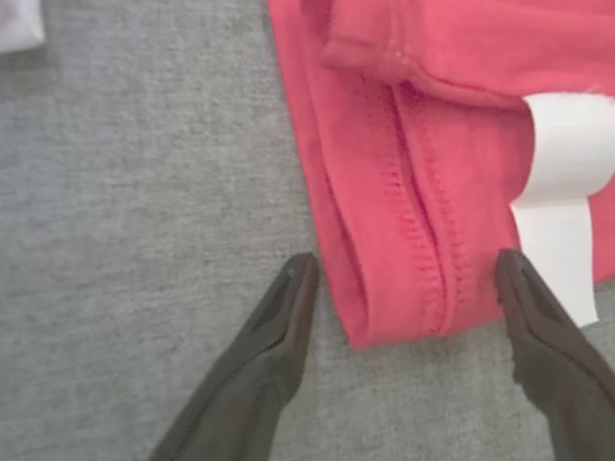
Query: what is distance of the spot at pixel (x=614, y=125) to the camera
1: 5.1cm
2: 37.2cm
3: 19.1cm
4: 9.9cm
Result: 4: 9.9cm
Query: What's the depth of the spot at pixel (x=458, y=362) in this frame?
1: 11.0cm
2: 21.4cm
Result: 1: 11.0cm
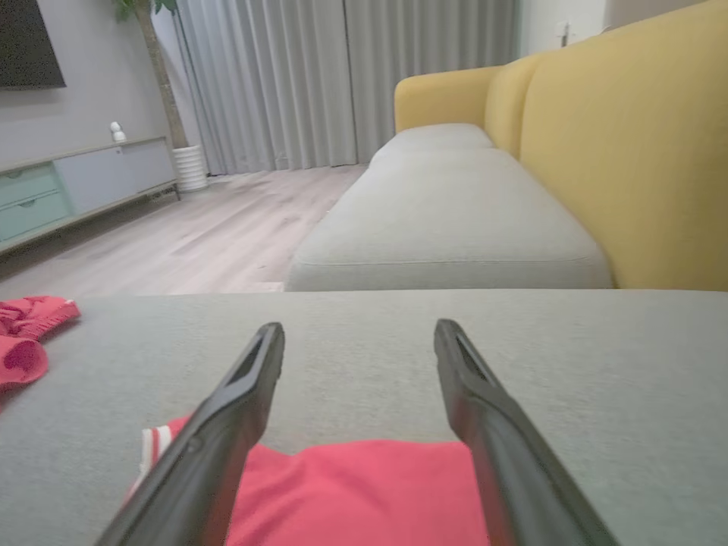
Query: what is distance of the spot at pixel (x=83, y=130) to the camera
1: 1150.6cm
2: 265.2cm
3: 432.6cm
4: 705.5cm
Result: 2: 265.2cm
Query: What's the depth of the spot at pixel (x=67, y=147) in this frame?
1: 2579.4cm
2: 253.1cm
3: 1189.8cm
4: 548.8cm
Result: 2: 253.1cm
